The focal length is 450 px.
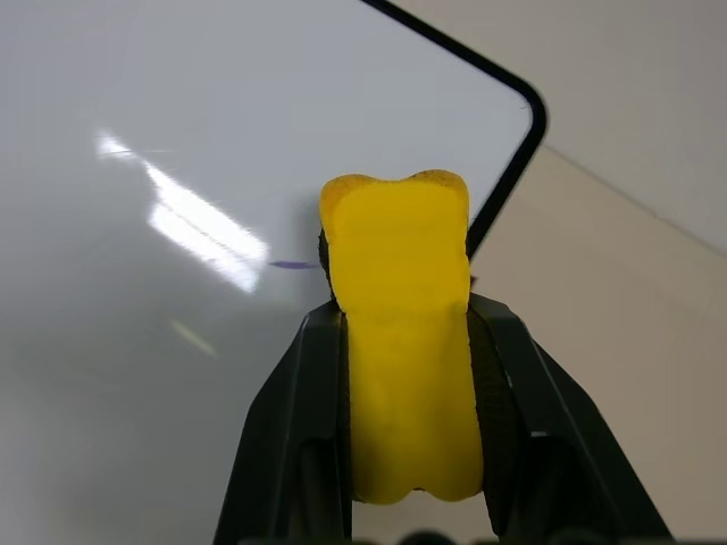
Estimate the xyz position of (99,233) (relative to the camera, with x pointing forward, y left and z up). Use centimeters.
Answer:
(11.2, 6.5, 1.0)

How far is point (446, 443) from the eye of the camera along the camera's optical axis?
0.08 metres

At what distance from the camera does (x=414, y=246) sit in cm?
9.3

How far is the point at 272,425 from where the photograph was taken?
0.209ft

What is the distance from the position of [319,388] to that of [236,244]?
60mm

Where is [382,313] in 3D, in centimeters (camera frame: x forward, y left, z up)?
(8.6, -0.5, -0.8)

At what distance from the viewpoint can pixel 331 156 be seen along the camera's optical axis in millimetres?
122

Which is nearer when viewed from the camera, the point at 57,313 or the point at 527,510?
the point at 527,510

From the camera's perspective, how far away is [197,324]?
10.9 cm

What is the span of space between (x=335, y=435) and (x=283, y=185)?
7.5 centimetres

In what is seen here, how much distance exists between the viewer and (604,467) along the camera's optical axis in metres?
0.06

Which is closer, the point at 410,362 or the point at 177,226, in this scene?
the point at 410,362

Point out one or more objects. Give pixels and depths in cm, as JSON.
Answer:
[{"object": "thin purple stroke", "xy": [293, 265], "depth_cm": 11.5}]

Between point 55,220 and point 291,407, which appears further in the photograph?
point 55,220

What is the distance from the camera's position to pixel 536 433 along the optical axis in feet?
0.20

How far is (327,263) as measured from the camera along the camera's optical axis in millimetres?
97

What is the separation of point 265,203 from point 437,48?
0.229 ft

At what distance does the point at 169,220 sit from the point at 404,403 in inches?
2.98
